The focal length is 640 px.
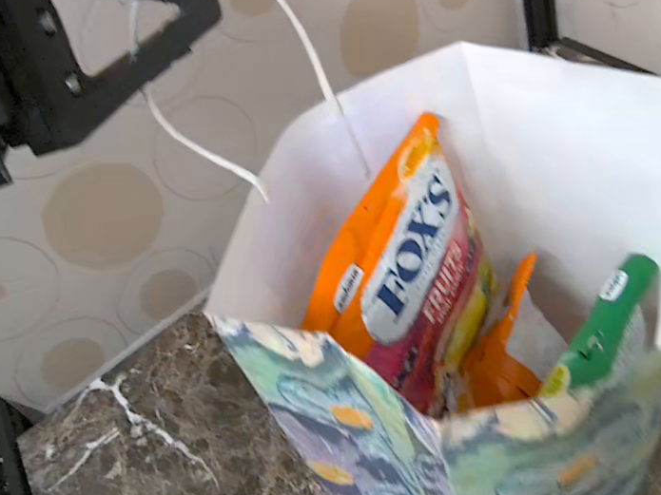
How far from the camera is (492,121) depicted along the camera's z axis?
0.341 m

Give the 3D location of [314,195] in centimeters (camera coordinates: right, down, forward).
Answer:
(-0.5, -2.3, 31.2)

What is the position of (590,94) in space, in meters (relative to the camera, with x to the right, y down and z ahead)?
(0.125, -0.069, 0.290)

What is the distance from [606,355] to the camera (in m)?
0.307

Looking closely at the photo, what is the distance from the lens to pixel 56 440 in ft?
2.048

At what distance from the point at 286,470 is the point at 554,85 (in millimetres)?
350

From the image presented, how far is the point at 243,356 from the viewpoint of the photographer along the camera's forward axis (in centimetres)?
26.7

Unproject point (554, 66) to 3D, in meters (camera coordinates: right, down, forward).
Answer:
(0.108, -0.081, 0.293)

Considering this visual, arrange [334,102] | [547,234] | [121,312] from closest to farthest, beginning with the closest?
[334,102]
[547,234]
[121,312]

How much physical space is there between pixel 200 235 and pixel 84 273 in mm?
116

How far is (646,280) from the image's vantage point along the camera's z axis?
33.5 centimetres

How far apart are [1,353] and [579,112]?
1.931 ft

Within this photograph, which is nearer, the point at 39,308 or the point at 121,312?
the point at 39,308

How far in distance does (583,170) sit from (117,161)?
45.5 cm

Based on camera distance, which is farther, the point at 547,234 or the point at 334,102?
the point at 547,234

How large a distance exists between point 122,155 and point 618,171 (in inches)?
18.50

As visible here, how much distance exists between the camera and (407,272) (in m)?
0.310

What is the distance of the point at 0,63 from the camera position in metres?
0.242

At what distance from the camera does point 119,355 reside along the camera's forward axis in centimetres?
73.5

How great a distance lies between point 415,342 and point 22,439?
0.472 m

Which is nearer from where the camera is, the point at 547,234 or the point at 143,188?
the point at 547,234

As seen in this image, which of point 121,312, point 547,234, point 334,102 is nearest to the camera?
point 334,102

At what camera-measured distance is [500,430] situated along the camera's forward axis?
0.639 feet
